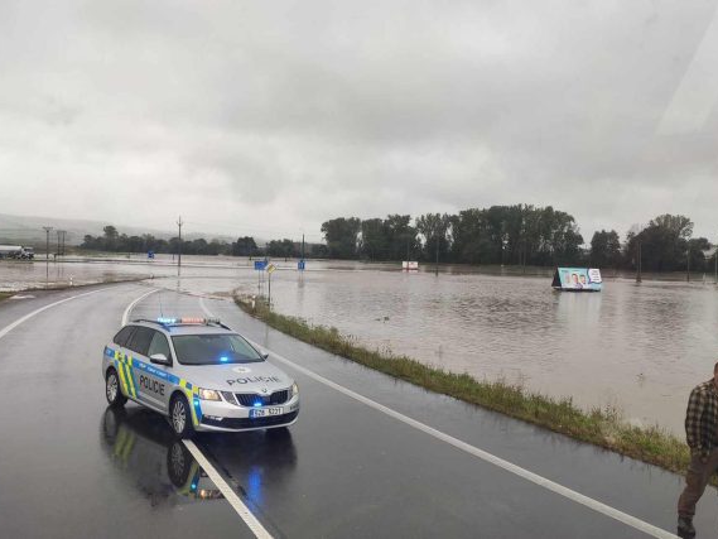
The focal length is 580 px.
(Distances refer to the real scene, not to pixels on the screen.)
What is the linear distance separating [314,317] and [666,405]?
20.8 metres

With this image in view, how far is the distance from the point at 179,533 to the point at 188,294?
36.2 metres

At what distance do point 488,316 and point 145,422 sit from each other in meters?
30.3

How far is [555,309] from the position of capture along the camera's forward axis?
45.4 meters

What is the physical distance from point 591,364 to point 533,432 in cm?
1215

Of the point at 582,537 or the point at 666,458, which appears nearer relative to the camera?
the point at 582,537

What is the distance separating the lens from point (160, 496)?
22.0 feet

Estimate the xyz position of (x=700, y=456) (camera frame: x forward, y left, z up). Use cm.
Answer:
(635, -369, -202)

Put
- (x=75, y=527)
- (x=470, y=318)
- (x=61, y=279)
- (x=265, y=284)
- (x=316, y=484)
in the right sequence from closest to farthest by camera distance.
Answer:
(x=75, y=527), (x=316, y=484), (x=470, y=318), (x=61, y=279), (x=265, y=284)

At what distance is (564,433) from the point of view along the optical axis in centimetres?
1007

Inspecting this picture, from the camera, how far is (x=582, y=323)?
1398 inches

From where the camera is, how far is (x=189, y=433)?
875 cm

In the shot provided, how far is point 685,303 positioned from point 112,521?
200 ft

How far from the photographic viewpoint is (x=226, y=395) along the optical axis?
8.48m

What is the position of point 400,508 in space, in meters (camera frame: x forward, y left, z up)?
(6.68, -0.48, -2.73)

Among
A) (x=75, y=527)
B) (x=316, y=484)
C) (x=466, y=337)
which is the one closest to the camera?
(x=75, y=527)

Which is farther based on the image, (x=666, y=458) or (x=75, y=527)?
(x=666, y=458)

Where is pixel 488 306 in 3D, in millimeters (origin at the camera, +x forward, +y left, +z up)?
(45891, -10181, -2887)

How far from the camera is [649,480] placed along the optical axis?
26.3 ft

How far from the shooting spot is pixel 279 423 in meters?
8.82

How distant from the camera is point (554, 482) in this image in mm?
7651

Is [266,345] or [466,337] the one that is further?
[466,337]

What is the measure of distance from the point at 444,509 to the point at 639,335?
90.2ft
